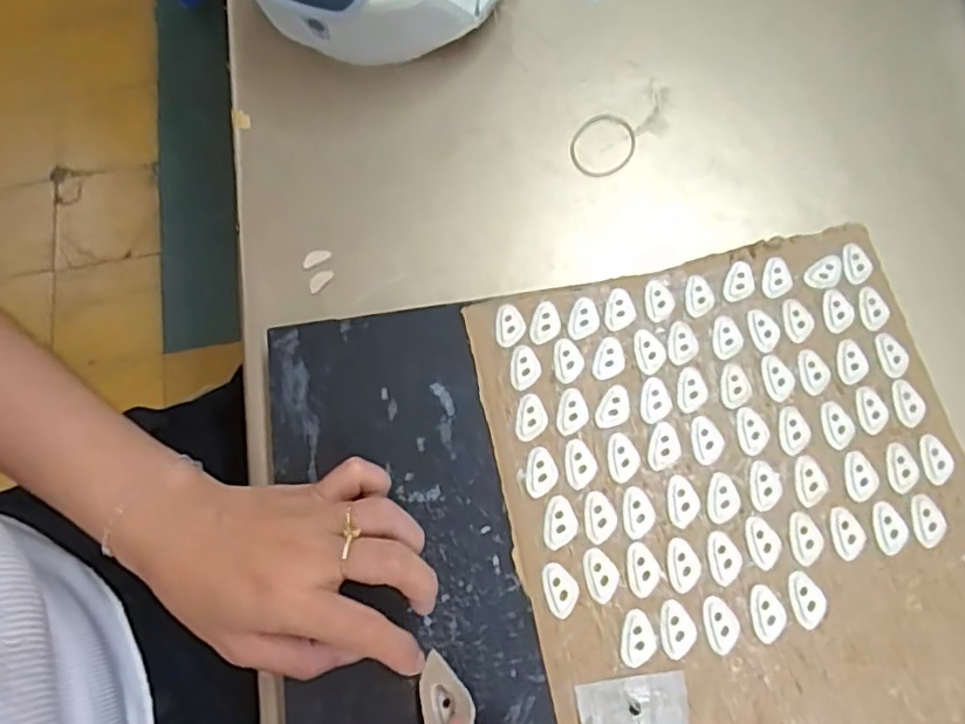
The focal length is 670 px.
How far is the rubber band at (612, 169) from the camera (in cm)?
44.8
